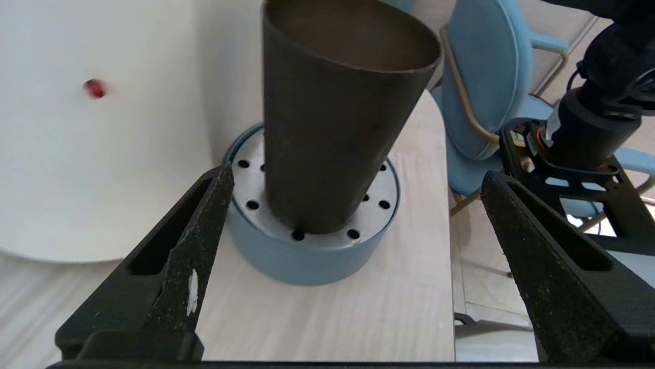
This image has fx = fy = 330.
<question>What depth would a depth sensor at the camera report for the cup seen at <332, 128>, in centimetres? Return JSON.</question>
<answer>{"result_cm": 13.7}</answer>
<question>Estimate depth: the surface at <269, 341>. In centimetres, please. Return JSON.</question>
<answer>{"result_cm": 20.4}</answer>
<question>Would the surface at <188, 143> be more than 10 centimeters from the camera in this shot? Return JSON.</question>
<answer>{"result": true}</answer>
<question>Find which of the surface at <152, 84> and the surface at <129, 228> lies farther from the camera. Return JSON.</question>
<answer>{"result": "surface at <129, 228>"}</answer>
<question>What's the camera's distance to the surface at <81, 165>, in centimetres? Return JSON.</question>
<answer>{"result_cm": 14.8}</answer>
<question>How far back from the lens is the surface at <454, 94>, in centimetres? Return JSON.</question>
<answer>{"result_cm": 88.4}</answer>
